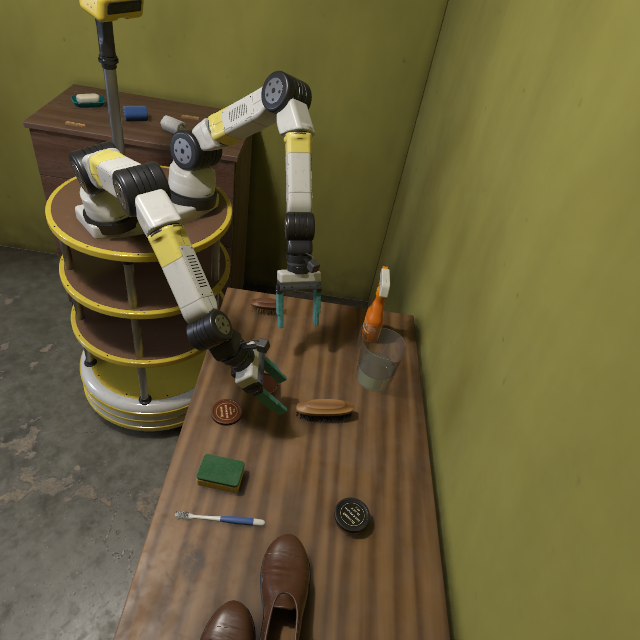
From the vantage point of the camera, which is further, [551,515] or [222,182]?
[222,182]

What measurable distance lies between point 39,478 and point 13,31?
1796mm

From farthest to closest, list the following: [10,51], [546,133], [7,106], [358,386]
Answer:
[7,106]
[10,51]
[358,386]
[546,133]

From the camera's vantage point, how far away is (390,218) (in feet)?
8.436

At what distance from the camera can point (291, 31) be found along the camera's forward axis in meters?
2.049

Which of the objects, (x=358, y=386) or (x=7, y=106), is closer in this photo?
(x=358, y=386)

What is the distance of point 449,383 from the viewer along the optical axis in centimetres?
125.8

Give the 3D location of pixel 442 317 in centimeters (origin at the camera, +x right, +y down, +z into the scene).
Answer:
(33.4, -0.7, 140.2)

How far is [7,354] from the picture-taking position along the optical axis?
2282 mm

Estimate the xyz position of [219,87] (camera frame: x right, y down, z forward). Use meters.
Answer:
(-0.432, -0.999, 2.208)

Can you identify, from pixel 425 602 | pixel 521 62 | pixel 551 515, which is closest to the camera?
pixel 551 515

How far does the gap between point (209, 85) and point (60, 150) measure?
26.49 inches

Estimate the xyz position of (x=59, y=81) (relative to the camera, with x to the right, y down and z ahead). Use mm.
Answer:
(-1132, -1036, 2233)

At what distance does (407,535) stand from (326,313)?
73.5 cm

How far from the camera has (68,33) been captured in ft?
6.906

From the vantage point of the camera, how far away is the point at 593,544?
2.037ft

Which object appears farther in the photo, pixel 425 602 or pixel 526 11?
pixel 526 11

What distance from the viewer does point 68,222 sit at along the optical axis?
1557mm

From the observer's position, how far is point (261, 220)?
2.625 meters

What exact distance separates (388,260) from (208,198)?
3.419 feet

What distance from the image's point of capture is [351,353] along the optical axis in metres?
1.524

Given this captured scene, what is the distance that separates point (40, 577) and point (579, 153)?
1.883 meters

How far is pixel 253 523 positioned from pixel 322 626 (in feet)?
0.783
